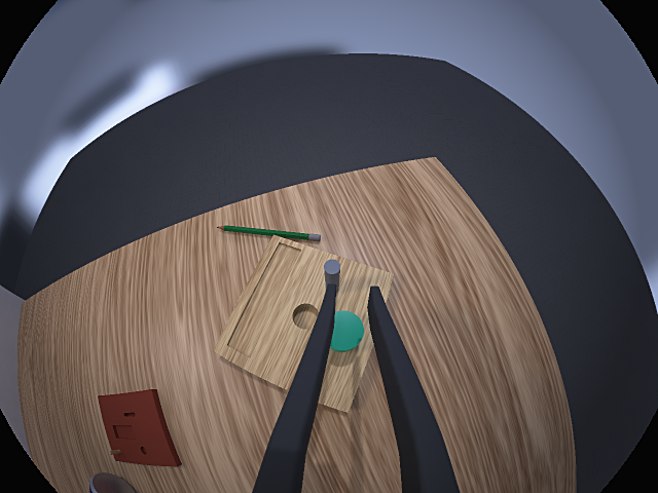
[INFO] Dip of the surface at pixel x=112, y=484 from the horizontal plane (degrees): 90 deg
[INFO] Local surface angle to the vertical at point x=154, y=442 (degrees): 90 deg
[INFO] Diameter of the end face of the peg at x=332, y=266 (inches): 0.5 inches
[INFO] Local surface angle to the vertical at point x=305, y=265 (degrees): 90 deg
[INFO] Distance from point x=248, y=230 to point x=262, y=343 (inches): 5.3 inches
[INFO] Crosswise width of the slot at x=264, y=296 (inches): 1.0 inches
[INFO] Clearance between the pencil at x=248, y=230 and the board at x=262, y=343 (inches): 0.2 inches
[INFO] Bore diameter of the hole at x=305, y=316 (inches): 1.0 inches
